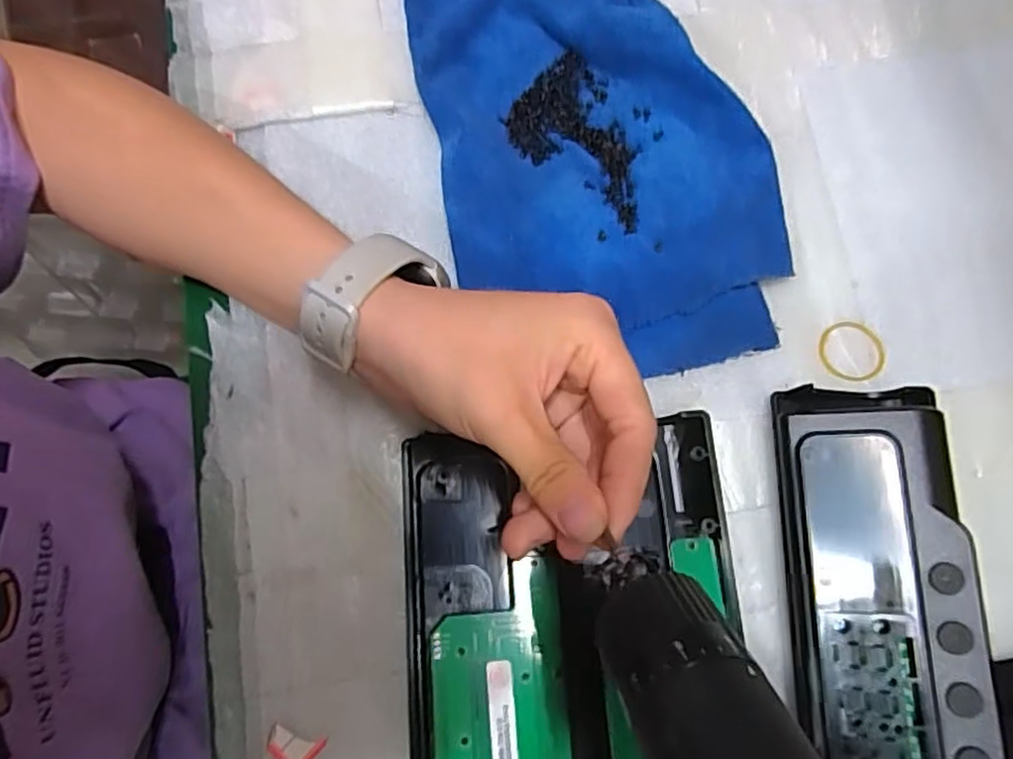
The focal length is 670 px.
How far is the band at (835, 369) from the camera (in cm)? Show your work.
Edge pixels: (817, 350), (884, 350)
Actual size ≈ 3.2 cm
Size in pixels = 884 - 817 = 67 px
Depth = focal length * actual size / size in pixels = 670 * 3.2 / 67 = 32.0 cm
